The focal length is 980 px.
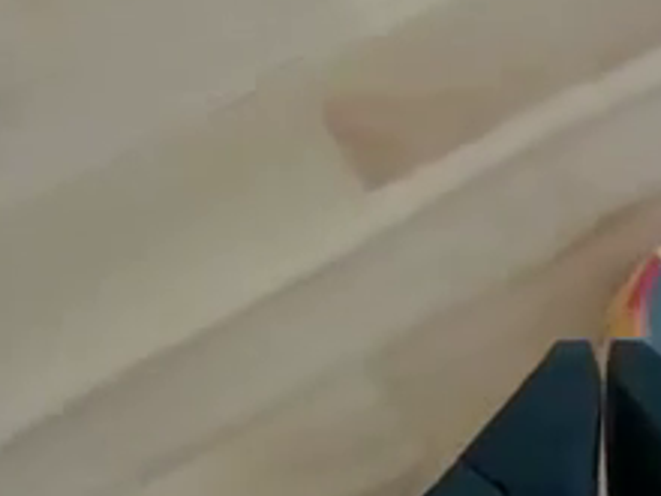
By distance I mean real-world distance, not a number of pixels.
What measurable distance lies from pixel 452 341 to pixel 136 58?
5.28 inches

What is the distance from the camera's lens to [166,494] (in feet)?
0.971

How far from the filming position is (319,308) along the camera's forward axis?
1.001ft

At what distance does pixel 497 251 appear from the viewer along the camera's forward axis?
1.009ft

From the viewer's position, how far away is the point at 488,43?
32.1cm

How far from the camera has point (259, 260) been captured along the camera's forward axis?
0.309 meters

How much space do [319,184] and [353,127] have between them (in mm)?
22

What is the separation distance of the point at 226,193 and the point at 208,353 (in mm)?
49

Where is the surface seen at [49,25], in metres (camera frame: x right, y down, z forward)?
(-0.087, -0.071, 0.324)

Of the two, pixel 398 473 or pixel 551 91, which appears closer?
pixel 398 473

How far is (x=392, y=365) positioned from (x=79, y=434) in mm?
92

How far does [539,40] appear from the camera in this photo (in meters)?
0.321

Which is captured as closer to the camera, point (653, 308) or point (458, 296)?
point (653, 308)

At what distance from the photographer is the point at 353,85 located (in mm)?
319

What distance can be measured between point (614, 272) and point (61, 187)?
174 millimetres

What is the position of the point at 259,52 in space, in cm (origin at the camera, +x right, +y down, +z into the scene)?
(-2.2, -6.3, 32.1)

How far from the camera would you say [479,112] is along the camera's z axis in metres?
0.316

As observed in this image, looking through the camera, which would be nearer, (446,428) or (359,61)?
(446,428)

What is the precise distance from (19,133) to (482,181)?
143 mm

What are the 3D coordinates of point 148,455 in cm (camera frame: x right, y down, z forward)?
(-5.1, 6.0, 29.8)

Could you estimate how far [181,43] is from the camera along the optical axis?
322 millimetres
